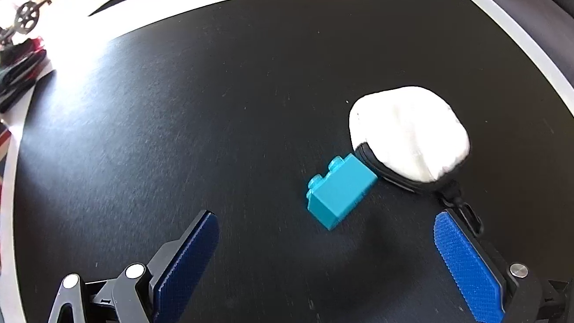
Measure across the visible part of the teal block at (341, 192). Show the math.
Physical span ≈ 2.1 cm
Endpoints: (325, 176), (355, 205)
Span in pixels = √((355 - 325)² + (205 - 176)²) = 42 px
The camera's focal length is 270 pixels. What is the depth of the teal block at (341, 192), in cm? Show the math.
Depth = focal length × physical span / span in pixels = 270 × 2.1 / 42 = 13.5 cm
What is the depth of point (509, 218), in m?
0.167
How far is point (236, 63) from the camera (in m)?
0.208
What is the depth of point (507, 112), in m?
0.226
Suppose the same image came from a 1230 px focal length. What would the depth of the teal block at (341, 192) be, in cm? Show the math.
Depth = focal length × physical span / span in pixels = 1230 × 2.1 / 42 = 61.5 cm
